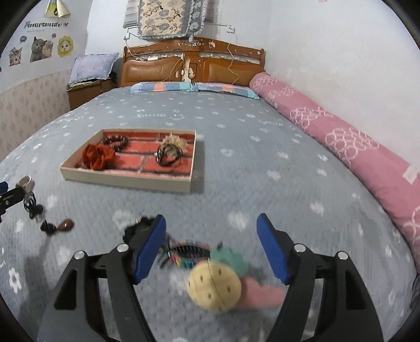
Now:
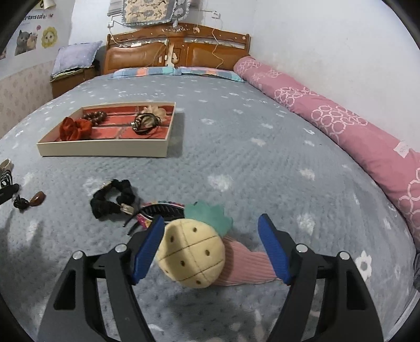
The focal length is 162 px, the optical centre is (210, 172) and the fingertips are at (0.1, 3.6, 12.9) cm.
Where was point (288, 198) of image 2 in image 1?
[297, 235]
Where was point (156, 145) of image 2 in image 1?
[180, 183]
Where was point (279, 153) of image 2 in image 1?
[293, 187]
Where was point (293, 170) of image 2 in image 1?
[304, 205]
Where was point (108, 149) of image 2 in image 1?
[134, 183]
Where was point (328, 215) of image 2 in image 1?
[331, 249]
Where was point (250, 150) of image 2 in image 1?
[266, 185]
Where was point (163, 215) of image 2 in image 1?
[191, 254]
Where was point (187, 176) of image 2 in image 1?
[210, 215]
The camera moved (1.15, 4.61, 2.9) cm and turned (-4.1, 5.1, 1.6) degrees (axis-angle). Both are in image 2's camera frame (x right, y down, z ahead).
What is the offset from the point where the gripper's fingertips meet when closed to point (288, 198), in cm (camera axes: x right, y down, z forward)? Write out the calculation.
In image 1: (297, 235)
Lens distortion: too large to triangulate
Depth ~ 22.3 cm
Right of the camera ~ 11.8 cm
Down from the camera ~ 3.9 cm
Offset = (right, down, depth) - fingertips = (11.8, 3.9, 22.3) - (0.1, 3.6, 12.9) = (11.7, 0.3, 9.4) cm
Would closing now pinch that exact spot? no
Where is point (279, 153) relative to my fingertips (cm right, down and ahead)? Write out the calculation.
In image 1: (293, 187)
Lens distortion: too large to triangulate
Depth ~ 33.3 cm
Right of the camera ~ 15.3 cm
Down from the camera ~ -4.3 cm
Offset = (right, down, depth) - fingertips = (15.3, -4.3, 33.3) - (0.1, 3.6, 12.9) = (15.2, -7.9, 20.4) cm
Would closing now pinch that exact spot? no
